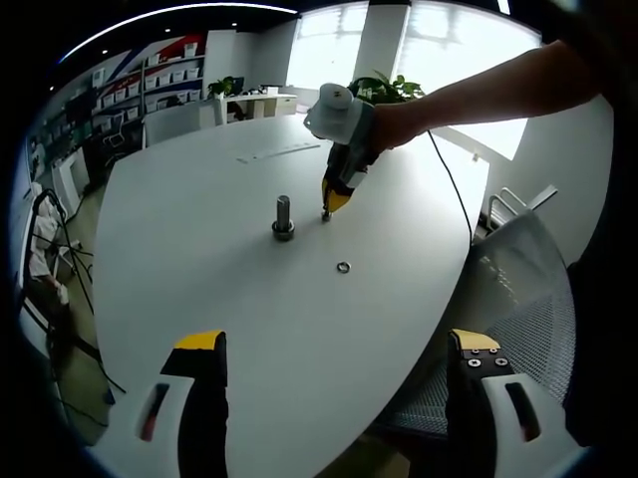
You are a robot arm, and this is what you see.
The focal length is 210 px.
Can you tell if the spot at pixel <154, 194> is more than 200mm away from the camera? Yes.
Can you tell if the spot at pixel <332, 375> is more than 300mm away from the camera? No.
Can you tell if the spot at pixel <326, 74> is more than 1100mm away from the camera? Yes.
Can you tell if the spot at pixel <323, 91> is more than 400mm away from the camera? No.
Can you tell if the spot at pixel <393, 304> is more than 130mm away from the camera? Yes.
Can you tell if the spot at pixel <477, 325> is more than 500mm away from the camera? No.
